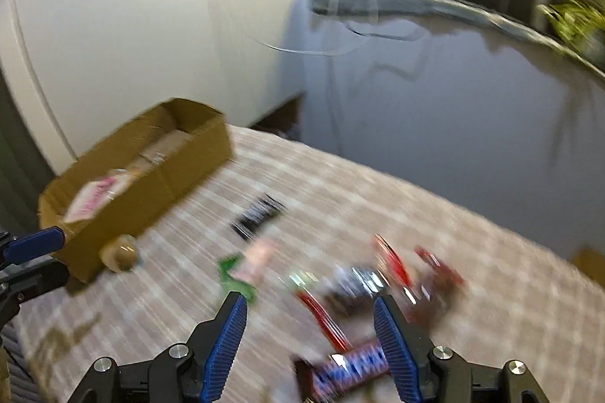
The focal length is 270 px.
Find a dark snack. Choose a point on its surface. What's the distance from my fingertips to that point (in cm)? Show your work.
Where the fingertips would meet: at (310, 304), depth ≈ 12.9 cm
Dark snack: at (265, 207), depth ≈ 26.3 cm
Forward = object depth − fingertip depth = 26.3 − 12.9 = 13.4 cm
Right of the fingertips ≈ -4.2 cm
Down from the fingertips ≈ -5.8 cm
Distance = √(forward² + right² + down²) = √(13.4² + (-4.2)² + (-5.8)²) = 15.2 cm
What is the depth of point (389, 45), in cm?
50.4
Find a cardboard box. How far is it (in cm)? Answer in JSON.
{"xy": [187, 151], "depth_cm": 26.3}
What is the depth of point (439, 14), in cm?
38.0
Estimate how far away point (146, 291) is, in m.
0.22
